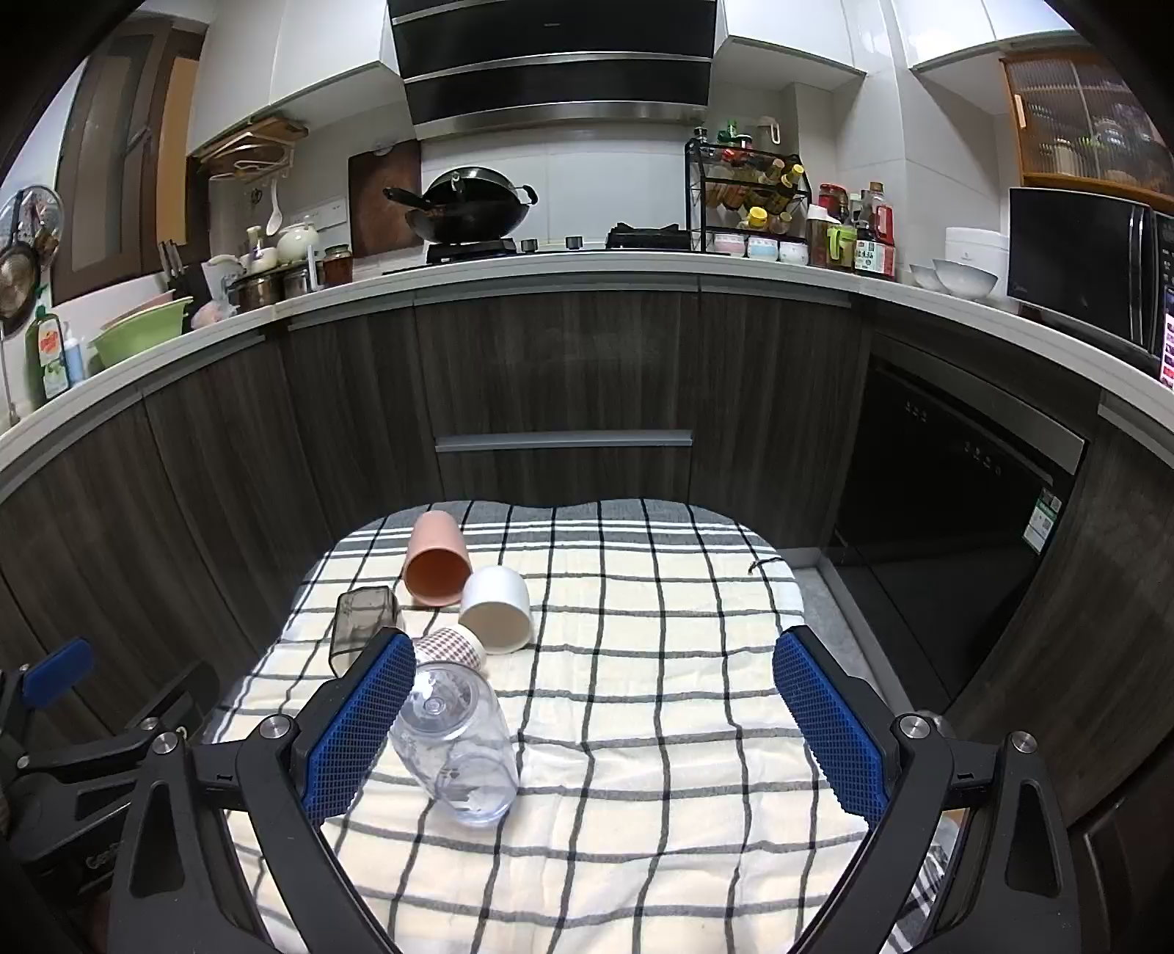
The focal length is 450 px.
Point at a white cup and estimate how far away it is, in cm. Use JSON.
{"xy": [495, 601], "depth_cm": 38.0}
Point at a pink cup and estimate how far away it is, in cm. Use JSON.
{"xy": [438, 568], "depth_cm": 48.0}
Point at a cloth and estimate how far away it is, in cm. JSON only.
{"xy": [674, 816], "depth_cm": 26.4}
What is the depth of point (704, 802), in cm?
27.2
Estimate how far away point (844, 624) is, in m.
1.008
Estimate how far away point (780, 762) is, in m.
0.292
